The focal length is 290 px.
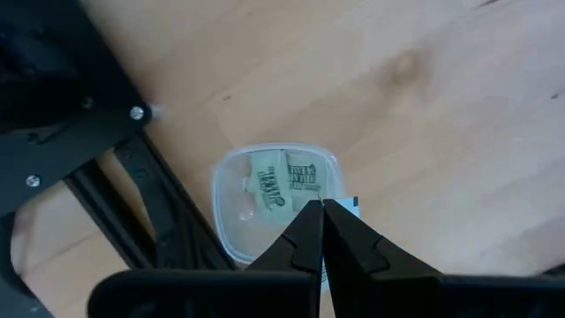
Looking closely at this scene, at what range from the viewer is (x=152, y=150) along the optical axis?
237 mm

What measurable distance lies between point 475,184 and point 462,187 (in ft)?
0.04

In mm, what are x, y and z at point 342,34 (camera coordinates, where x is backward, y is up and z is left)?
(-226, 102, -45)

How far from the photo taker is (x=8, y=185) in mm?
232

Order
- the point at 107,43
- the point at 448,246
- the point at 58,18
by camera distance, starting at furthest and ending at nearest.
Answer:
the point at 448,246 → the point at 107,43 → the point at 58,18

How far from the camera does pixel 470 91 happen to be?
23.2 centimetres

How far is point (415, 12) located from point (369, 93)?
0.07m

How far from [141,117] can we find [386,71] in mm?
196

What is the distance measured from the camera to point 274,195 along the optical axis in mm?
249

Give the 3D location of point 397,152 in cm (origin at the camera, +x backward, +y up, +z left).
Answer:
(-24.4, 0.8, -9.6)

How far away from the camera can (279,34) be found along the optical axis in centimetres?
22.8

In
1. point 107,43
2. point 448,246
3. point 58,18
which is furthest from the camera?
point 448,246

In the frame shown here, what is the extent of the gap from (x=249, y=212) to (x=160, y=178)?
8.0 cm

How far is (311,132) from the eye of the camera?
24.3 cm

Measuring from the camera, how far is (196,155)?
0.25m

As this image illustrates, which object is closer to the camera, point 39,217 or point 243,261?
point 243,261

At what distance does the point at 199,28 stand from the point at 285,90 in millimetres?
84

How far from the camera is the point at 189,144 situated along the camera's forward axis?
24.7 centimetres

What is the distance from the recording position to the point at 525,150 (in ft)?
0.79

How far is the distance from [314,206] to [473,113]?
0.21 metres

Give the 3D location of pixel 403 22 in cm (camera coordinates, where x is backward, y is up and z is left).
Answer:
(-22.3, 10.9, -9.3)

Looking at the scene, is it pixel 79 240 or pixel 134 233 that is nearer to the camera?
pixel 134 233
